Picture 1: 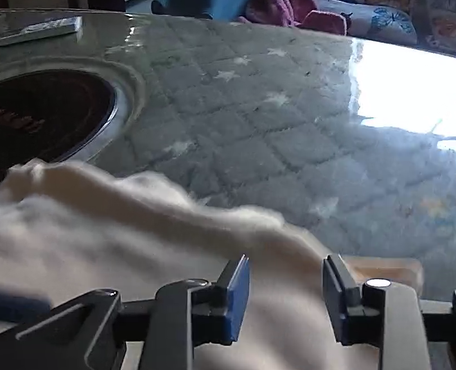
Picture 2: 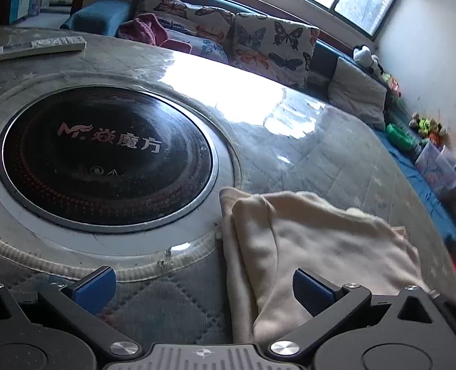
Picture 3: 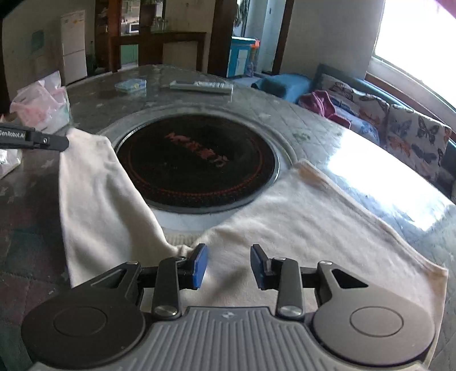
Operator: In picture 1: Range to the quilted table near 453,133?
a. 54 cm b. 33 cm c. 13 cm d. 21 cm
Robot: b
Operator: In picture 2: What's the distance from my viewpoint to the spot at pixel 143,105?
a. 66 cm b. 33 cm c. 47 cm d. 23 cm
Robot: b
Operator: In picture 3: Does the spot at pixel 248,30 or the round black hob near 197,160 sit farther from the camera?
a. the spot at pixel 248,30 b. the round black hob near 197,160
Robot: a
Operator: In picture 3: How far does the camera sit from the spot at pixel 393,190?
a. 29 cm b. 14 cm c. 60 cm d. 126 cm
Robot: a
